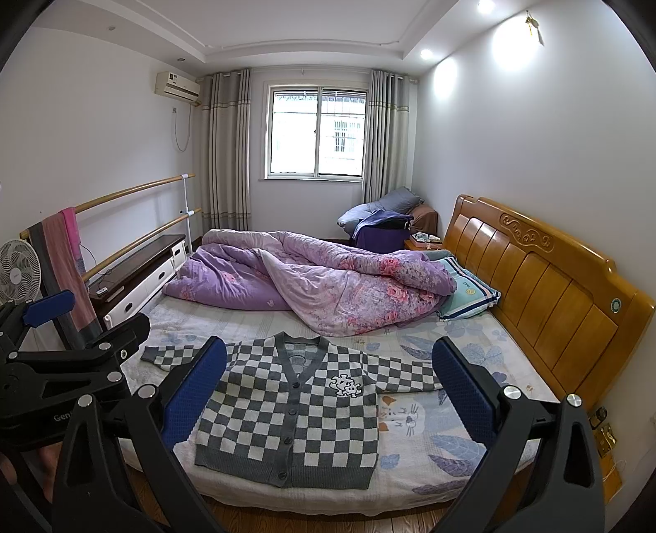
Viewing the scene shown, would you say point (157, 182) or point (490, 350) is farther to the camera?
point (157, 182)

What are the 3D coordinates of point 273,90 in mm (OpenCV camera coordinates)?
(-788, -2517, 2961)

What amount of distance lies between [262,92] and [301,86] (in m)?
0.552

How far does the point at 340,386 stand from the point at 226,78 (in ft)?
12.709

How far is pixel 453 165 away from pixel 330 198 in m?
1.850

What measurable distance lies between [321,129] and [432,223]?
204.9cm

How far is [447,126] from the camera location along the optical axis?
214.9 cm

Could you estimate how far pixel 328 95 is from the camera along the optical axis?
3.047 metres

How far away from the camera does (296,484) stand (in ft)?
1.651

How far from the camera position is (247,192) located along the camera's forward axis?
11.170 ft

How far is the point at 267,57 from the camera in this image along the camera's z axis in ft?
7.540

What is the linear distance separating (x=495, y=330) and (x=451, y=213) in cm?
143.6

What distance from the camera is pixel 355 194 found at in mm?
3526

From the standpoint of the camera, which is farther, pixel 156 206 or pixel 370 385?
pixel 156 206

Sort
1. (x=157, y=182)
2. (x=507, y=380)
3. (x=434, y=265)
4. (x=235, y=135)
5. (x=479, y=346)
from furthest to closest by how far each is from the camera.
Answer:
(x=235, y=135)
(x=157, y=182)
(x=434, y=265)
(x=479, y=346)
(x=507, y=380)

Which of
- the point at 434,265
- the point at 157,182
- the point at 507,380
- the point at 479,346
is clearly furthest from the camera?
the point at 157,182

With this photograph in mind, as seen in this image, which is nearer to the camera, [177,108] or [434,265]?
[434,265]

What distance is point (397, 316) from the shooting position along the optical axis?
117.6 cm

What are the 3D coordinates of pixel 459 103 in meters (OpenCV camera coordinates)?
(1.246, -1.552, 1.822)

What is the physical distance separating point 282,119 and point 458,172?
252.4cm

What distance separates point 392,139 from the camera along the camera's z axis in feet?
10.207

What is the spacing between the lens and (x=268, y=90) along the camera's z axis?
2.893 m

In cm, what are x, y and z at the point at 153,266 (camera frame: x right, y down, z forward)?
(-172.3, -0.2, 208.2)
